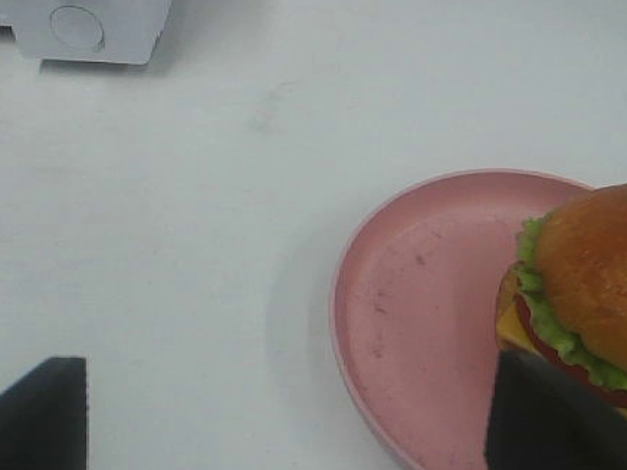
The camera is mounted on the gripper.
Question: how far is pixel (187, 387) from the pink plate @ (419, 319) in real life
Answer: Estimated: 13.1 cm.

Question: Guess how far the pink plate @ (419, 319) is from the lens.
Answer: 40.0 cm or so.

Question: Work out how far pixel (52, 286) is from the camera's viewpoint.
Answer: It's roughly 40.8 cm from the lens.

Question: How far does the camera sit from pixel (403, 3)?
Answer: Its depth is about 58.2 cm.

